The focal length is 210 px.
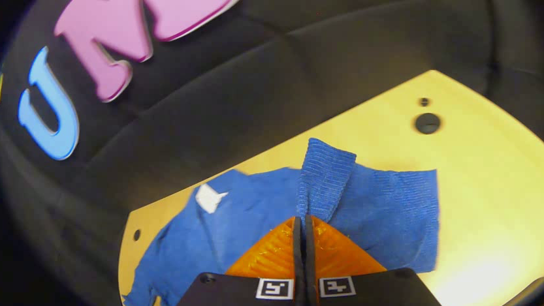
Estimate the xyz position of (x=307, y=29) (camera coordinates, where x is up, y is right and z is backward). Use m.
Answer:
(0.230, 0.054, -0.280)

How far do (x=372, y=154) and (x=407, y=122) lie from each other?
10.4 cm

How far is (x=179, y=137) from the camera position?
440 millimetres

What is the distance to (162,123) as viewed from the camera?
0.404 metres

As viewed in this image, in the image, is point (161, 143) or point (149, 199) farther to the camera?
point (149, 199)

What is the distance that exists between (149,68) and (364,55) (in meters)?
0.407

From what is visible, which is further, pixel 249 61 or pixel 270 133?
pixel 270 133

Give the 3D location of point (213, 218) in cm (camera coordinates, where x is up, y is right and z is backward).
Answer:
(-15.8, -12.7, -41.0)

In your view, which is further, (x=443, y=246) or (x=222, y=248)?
(x=222, y=248)

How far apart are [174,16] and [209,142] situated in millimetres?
310

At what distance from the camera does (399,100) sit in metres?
0.364

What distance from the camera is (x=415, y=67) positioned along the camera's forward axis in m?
0.342

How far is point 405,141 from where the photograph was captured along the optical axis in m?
0.302

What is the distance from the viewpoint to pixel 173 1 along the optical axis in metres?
0.215

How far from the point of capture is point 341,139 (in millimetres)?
388

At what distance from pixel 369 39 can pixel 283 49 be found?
0.540 feet

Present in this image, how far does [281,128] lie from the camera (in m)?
0.449

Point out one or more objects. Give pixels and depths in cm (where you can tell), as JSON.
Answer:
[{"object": "garment", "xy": [243, 222], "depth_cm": 35.5}, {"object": "table", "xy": [497, 190]}]
